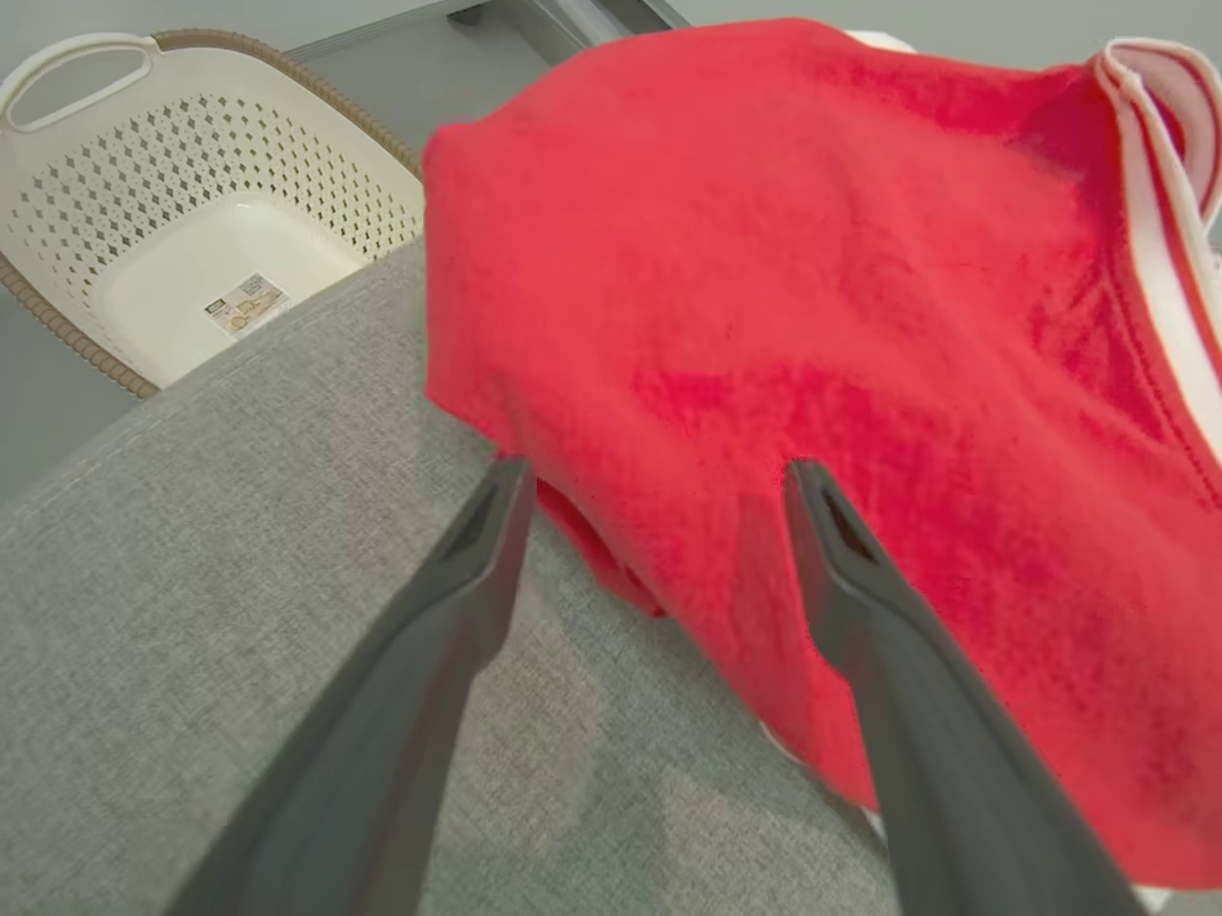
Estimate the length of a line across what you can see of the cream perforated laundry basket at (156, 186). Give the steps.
Actual size ≈ 25.0 cm
Edge pixels: (0, 279), (328, 85)
Size in the image = √((328 - 0)² + (279 - 85)²) = 381 px
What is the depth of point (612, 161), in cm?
15.7
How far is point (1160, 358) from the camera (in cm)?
13.6
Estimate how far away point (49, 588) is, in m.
0.149
